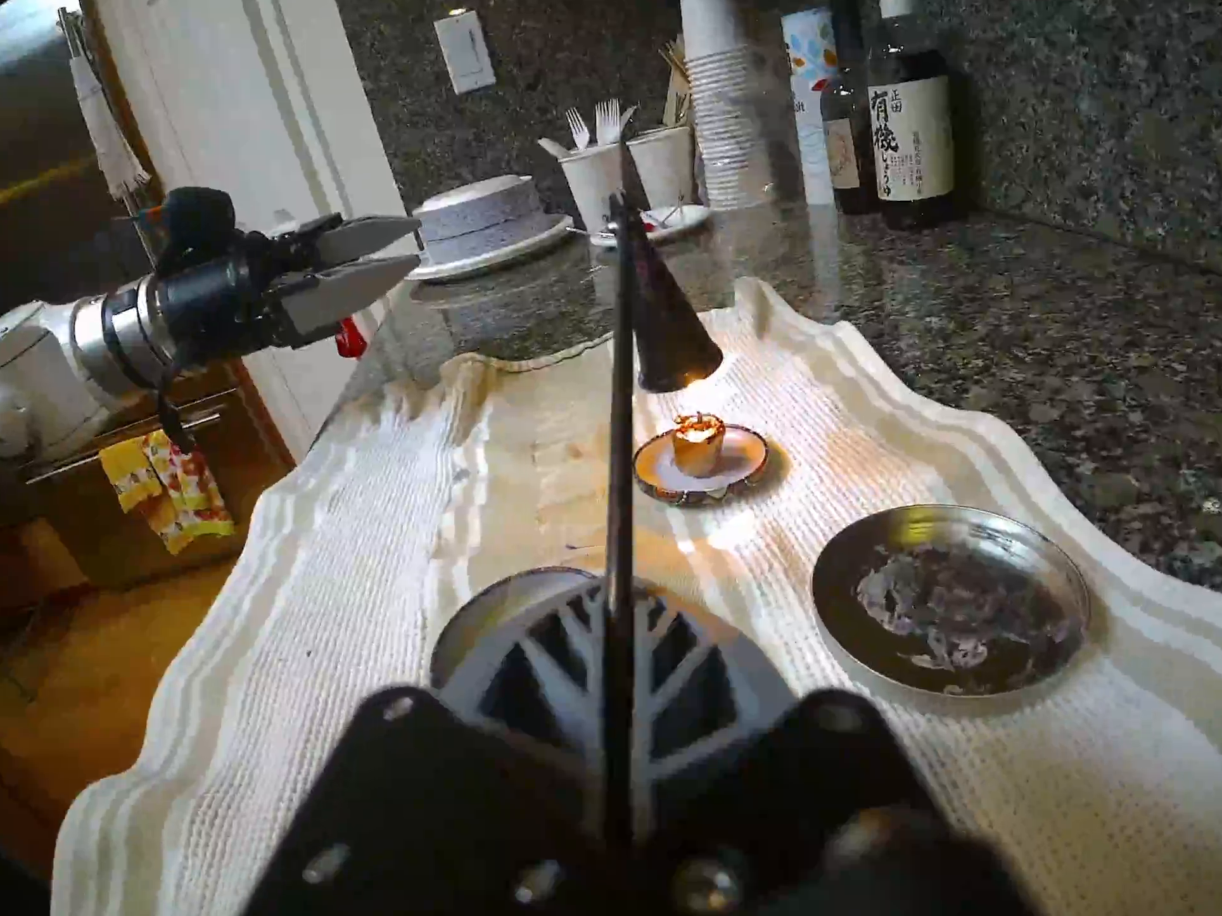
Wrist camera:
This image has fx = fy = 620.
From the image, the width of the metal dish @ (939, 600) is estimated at 8.3 cm.
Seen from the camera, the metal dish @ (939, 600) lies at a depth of 18.6 cm.
